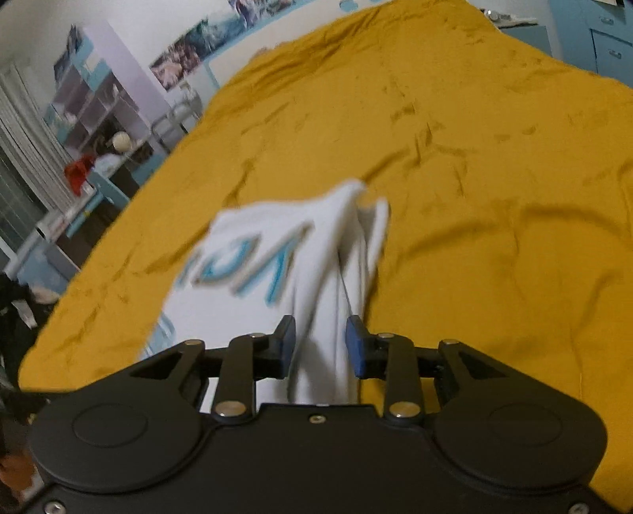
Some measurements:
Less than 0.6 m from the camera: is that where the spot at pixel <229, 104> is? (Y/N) N
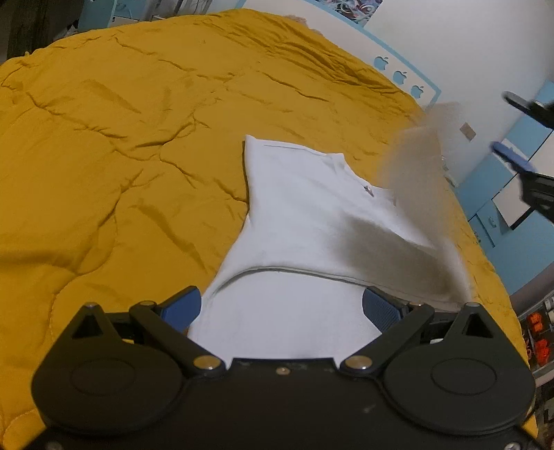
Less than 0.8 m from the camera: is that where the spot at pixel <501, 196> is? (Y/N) N
